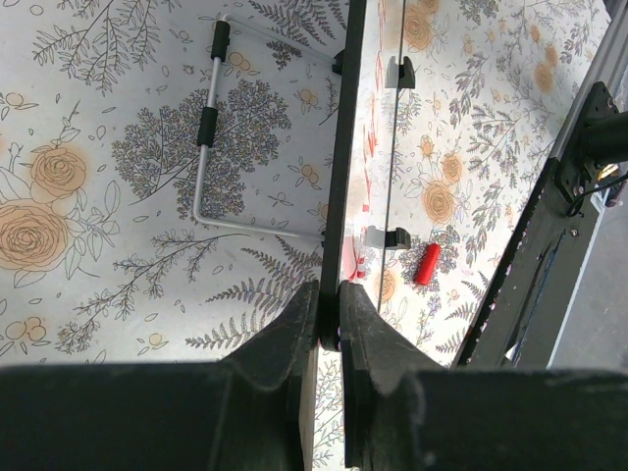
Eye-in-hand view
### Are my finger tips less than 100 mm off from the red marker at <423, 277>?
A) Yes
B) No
B

